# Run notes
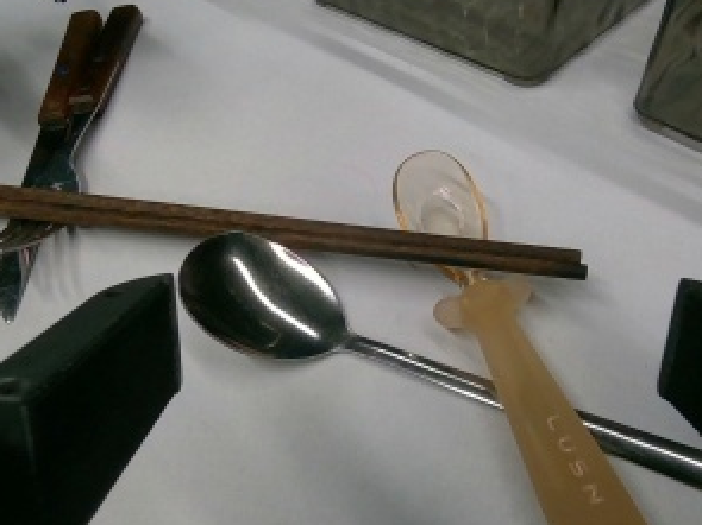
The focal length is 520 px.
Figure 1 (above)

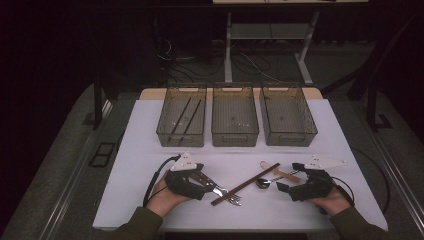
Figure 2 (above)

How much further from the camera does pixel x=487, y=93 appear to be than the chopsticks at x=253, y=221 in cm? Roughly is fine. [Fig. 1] 4
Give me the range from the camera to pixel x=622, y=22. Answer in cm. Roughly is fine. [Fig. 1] 22
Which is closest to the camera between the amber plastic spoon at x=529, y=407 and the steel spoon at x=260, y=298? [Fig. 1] amber plastic spoon
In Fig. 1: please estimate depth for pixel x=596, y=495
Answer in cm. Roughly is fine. 10
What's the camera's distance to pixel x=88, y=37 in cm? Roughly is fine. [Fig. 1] 28
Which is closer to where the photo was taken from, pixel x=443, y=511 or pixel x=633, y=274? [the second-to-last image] pixel x=443, y=511
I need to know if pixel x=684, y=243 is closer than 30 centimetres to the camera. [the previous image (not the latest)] yep
